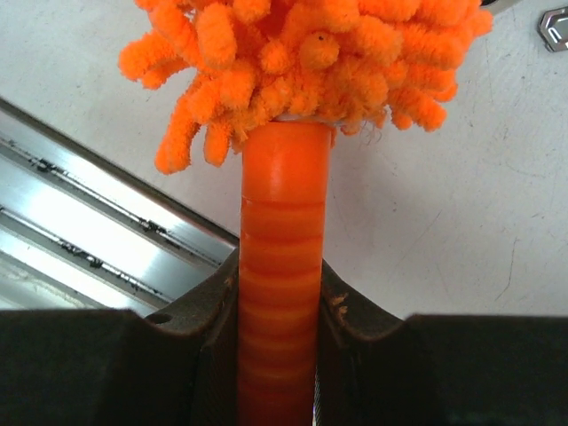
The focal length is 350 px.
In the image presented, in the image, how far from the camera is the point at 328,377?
0.268ft

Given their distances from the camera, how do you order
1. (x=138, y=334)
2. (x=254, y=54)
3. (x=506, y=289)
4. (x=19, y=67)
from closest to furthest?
1. (x=138, y=334)
2. (x=254, y=54)
3. (x=19, y=67)
4. (x=506, y=289)

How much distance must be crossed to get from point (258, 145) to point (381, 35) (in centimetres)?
3.7

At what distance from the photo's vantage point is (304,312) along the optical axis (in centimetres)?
9.7

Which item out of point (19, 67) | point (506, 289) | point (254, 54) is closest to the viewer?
point (254, 54)

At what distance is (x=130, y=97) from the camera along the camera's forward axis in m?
0.167

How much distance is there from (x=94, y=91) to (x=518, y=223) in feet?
0.765

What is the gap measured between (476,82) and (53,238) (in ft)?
0.757

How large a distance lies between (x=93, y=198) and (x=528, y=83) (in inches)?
9.23

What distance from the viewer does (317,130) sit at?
91mm

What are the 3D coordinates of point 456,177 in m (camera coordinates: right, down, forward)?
(0.094, -0.021, 0.189)

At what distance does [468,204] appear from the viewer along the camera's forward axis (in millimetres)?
192

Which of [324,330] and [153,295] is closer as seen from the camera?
[324,330]

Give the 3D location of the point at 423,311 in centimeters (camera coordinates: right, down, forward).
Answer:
(7.9, 5.4, 19.7)

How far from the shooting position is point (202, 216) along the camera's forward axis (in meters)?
0.180

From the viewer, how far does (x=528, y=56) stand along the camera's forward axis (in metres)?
0.186

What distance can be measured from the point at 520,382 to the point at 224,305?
6.9 centimetres

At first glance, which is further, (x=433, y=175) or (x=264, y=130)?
(x=433, y=175)

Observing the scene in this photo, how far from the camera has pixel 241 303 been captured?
0.326 ft

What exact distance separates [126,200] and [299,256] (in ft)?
0.377

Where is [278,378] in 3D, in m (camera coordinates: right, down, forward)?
(-0.001, 0.045, 0.098)

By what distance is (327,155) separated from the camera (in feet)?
0.317
